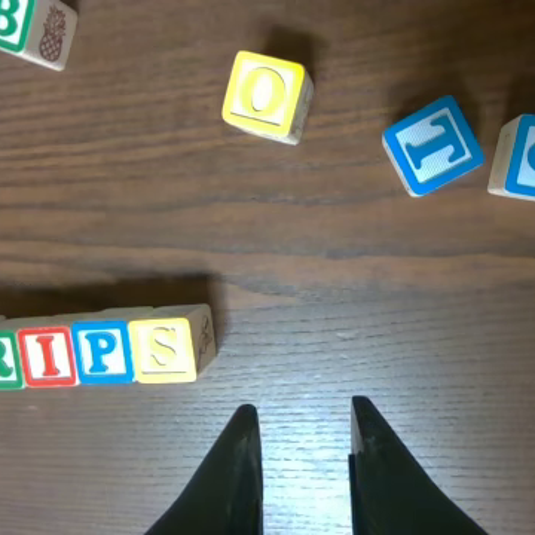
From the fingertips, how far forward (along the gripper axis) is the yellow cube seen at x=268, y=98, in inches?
5.4 inches.
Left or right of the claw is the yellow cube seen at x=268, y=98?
Left.
